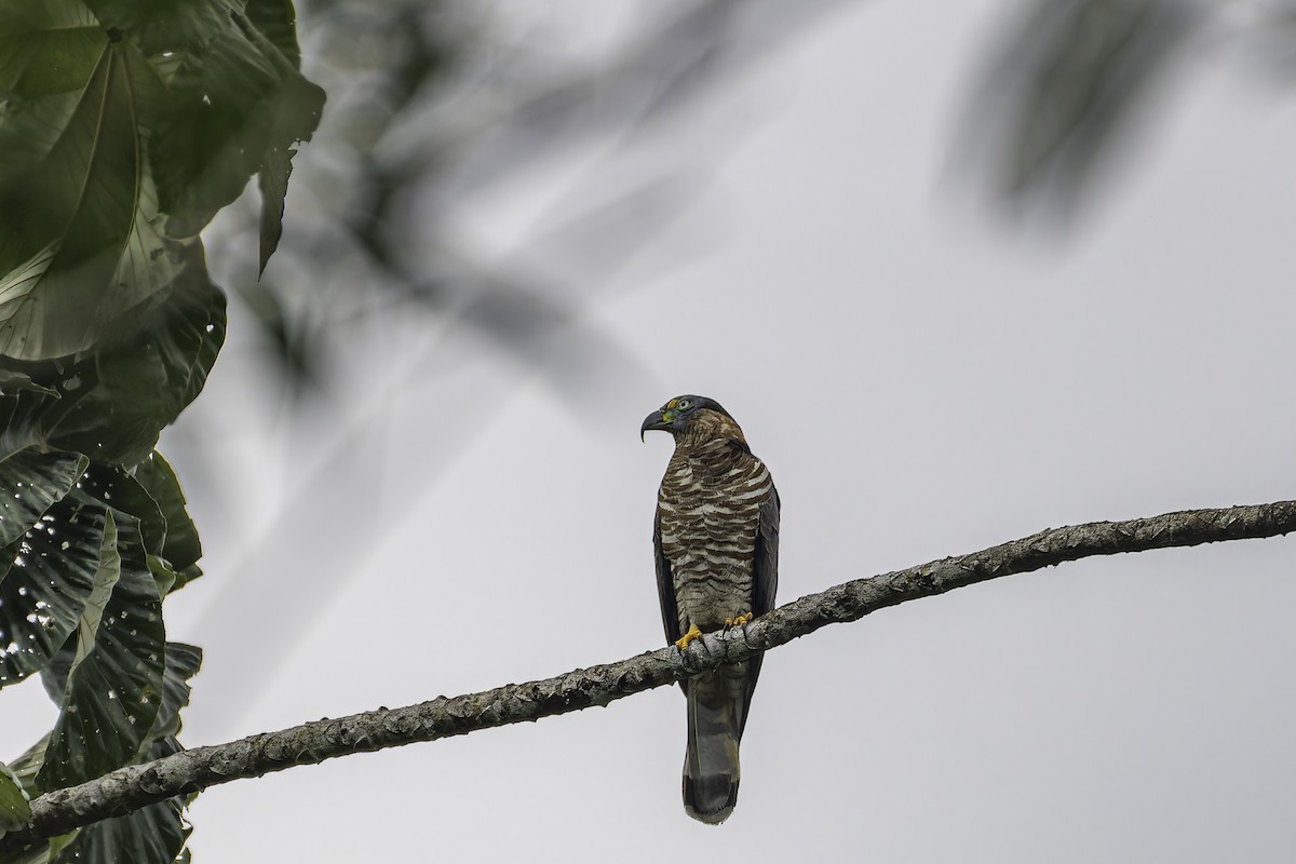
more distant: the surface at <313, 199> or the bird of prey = The bird of prey.
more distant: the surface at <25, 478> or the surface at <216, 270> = The surface at <25, 478>.
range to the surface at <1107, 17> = 78.1 cm.
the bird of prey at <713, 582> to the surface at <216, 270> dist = 108.4 cm.
